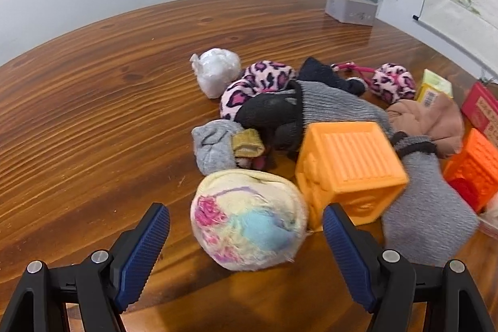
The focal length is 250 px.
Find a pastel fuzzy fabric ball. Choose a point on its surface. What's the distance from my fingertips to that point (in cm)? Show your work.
Where the fingertips would meet: pixel (244, 204), depth: about 13.1 cm
Pastel fuzzy fabric ball: pixel (249, 221), depth: about 10.9 cm
Ahead = object depth - fingertip depth = 10.9 - 13.1 = -2.2 cm
Right of the fingertips: about 0.2 cm
Down from the fingertips: about 0.2 cm
Distance = sqrt(ahead^2 + right^2 + down^2) = sqrt((-2.2)^2 + 0.2^2 + 0.2^2) = 2.2 cm
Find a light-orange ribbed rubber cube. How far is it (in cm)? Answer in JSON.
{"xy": [350, 167], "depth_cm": 13.1}
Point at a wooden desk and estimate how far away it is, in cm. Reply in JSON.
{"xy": [80, 119], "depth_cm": 22.7}
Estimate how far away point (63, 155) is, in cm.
19.1
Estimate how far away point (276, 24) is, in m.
0.436
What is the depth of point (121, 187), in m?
0.174
